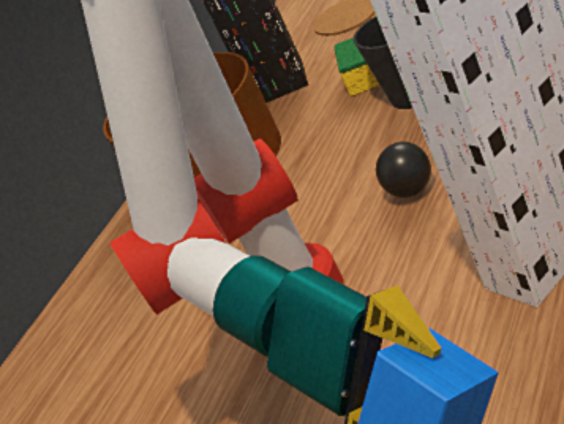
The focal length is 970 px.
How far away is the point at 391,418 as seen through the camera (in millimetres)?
541

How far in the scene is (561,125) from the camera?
2.307ft

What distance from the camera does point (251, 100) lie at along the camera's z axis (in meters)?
1.038

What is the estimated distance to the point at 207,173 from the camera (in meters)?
0.750

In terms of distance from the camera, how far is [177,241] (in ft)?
2.192

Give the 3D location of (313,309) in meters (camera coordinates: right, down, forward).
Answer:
(0.019, 0.058, 0.583)

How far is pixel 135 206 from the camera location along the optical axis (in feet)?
2.172

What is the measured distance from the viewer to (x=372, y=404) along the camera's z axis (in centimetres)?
54.9

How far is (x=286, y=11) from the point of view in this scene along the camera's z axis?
137.7 cm

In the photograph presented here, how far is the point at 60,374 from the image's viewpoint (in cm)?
92.5

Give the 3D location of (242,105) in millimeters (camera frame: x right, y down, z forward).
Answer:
(-40, -111, 1023)
